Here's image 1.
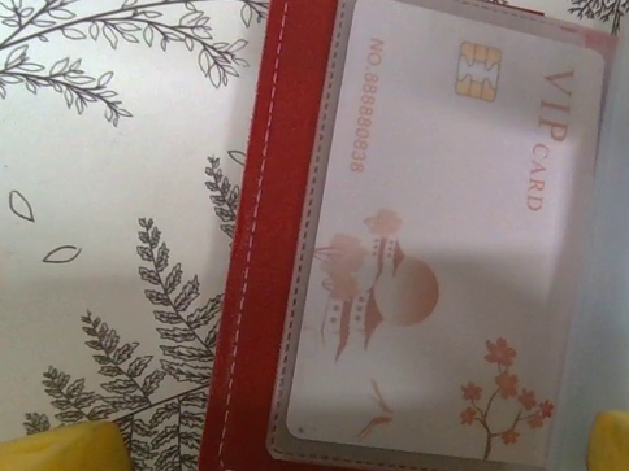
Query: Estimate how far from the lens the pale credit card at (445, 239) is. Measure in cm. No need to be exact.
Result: 10
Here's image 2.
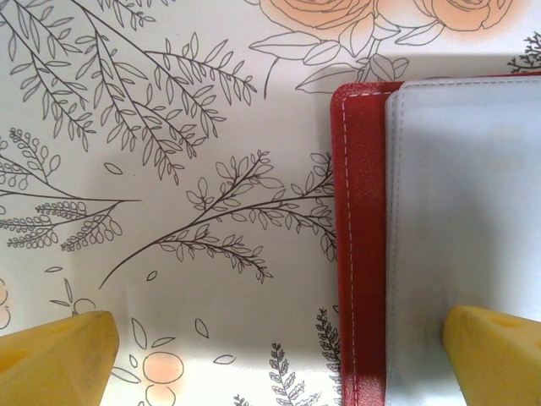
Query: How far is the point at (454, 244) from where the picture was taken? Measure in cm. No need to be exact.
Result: 9
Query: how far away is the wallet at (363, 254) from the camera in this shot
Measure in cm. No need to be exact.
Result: 9
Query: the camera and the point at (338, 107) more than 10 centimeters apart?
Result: Nope.
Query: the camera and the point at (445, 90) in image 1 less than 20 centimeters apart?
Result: Yep.
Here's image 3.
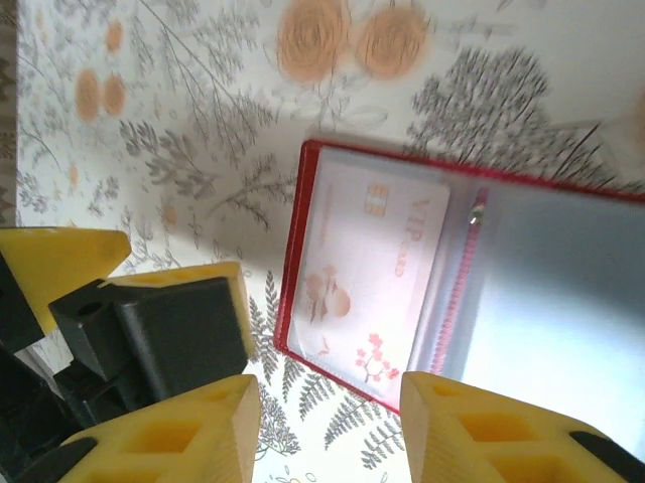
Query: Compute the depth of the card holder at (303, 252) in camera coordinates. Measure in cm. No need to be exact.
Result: 19
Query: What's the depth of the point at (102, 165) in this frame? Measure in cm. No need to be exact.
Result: 29
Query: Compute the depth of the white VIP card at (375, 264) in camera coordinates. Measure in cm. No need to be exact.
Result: 17
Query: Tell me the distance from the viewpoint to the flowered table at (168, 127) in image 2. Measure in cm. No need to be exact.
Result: 10
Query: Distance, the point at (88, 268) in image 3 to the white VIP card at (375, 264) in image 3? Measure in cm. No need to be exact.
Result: 16
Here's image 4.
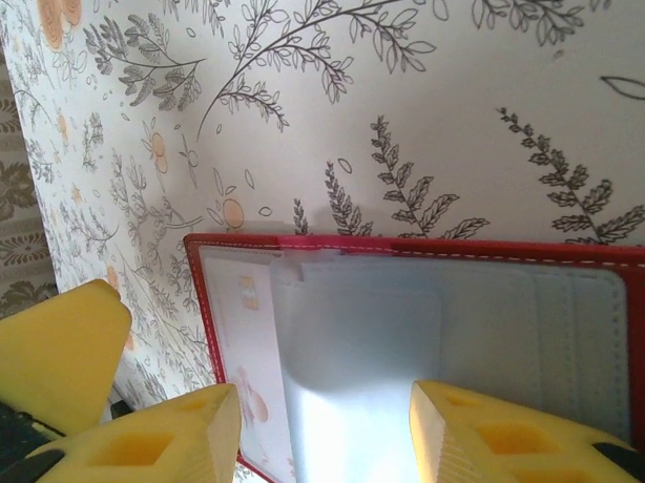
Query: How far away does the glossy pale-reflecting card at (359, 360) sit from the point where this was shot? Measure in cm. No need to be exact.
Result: 11
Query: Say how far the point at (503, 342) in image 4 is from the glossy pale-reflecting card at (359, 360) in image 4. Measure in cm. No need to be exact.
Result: 4
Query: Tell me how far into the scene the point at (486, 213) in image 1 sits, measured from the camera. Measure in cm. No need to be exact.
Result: 10
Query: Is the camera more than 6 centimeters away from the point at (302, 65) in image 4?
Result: Yep.
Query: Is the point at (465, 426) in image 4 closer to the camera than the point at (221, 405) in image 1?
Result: Yep.
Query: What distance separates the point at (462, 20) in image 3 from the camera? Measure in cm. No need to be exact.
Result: 14
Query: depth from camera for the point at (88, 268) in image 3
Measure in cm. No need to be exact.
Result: 21
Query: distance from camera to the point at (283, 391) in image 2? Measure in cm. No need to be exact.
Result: 10
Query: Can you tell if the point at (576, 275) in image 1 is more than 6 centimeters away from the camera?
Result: Yep.
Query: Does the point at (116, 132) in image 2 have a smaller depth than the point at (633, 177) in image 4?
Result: Nope.
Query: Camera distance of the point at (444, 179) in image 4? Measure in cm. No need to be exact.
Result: 9
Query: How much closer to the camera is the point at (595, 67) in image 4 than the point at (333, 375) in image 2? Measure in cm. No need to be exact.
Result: 4
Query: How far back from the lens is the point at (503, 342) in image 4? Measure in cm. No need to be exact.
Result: 8
